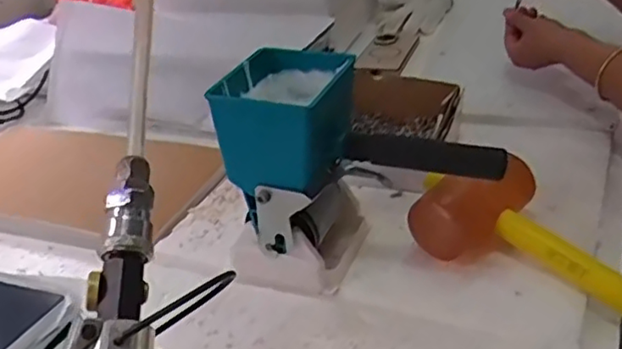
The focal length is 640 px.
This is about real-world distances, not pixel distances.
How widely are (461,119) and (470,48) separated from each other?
201 mm

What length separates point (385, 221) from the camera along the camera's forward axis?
0.641 meters

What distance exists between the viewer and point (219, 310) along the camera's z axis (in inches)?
21.81

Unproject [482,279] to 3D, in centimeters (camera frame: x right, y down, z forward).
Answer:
(14.9, 9.1, 55.4)

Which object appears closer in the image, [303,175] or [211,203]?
[303,175]

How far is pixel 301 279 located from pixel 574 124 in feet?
1.515

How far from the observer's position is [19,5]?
1474 mm

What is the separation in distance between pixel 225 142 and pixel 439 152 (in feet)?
0.560

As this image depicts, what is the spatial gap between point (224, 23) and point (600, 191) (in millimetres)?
652

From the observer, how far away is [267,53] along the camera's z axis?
569mm

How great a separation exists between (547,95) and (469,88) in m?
0.155

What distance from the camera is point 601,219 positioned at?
64.1cm

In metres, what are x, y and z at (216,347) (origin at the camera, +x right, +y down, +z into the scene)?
(-0.076, 0.140, 0.515)

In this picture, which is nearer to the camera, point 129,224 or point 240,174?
point 129,224

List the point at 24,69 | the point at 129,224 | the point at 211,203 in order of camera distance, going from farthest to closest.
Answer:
the point at 24,69
the point at 211,203
the point at 129,224

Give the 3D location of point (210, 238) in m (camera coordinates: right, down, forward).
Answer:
(-0.103, 0.066, 0.653)

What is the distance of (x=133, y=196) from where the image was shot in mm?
279

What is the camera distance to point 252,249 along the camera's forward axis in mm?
560

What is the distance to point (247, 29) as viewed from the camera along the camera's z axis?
1057mm

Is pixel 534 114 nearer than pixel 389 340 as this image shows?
No

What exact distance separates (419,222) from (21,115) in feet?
2.577

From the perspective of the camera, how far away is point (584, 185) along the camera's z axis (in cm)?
66.7

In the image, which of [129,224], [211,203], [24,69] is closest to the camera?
[129,224]
